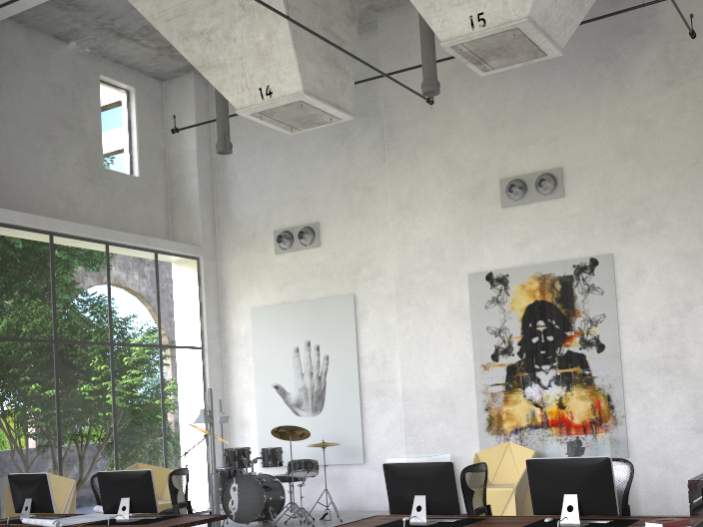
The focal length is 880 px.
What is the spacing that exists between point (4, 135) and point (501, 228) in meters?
8.16

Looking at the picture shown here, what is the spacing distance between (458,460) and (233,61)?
690cm

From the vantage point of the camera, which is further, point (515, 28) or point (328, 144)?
point (328, 144)

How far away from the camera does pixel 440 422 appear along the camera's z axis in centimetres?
1405

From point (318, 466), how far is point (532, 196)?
557cm

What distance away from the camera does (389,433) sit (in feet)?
49.4

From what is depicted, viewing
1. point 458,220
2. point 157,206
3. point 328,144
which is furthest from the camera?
point 157,206

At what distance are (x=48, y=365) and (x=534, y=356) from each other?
22.6 m

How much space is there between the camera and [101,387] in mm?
32952

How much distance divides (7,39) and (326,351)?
7.39 meters

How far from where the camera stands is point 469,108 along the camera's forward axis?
1443cm

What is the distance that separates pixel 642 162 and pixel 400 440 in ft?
19.8

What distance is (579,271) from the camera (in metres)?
13.1

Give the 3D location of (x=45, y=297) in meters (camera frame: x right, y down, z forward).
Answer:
(-11.97, 1.40, 35.08)

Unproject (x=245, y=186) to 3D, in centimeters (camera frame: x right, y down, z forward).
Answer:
(-205, -147, 1740)

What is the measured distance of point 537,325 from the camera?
43.8 ft

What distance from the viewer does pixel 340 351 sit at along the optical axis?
15.8 meters

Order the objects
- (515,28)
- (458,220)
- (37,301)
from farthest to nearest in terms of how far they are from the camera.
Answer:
(37,301)
(458,220)
(515,28)

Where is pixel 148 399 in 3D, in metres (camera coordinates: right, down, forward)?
(-8.15, 5.49, 35.31)

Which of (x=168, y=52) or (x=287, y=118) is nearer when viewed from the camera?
(x=287, y=118)

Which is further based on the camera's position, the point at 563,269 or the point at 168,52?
the point at 168,52

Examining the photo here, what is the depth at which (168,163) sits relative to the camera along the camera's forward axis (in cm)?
1792

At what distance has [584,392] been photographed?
12.8 meters
